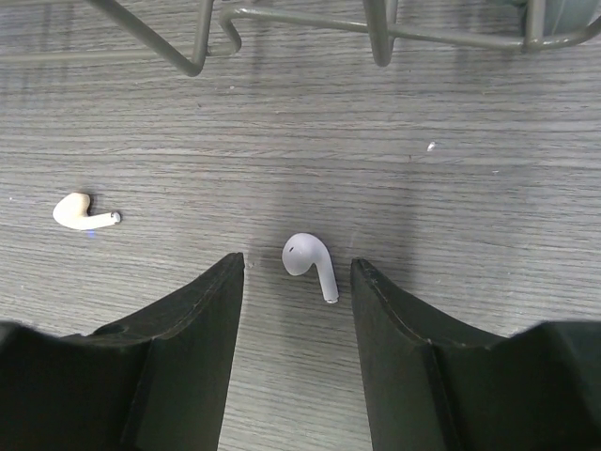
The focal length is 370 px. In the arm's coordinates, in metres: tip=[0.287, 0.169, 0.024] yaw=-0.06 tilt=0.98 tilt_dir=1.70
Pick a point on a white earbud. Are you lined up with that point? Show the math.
White earbud: at (303, 251)
Spot straight below the gripper: (300, 268)
Gap right in the picture ≈ 0.002 m
Gap up in the picture ≈ 0.007 m
Picture right, in the arm's axes = (cos(yaw), sin(yaw)) = (cos(-0.06), sin(-0.06)) = (0.998, -0.060)
Picture up, in the arm's axes = (-sin(yaw), cos(yaw)) = (0.060, 0.998)
Move = gap right * picture right + gap up * picture up = 0.002 * (0.998, -0.060) + 0.007 * (0.060, 0.998) = (0.002, 0.007) m
Target = tip + move = (0.287, 0.169) + (0.002, 0.007) = (0.289, 0.176) m
Length of the move = sqrt(0.002^2 + 0.007^2) = 0.007 m
Lined up (within 0.02 m)? 0.007 < 0.02, so yes
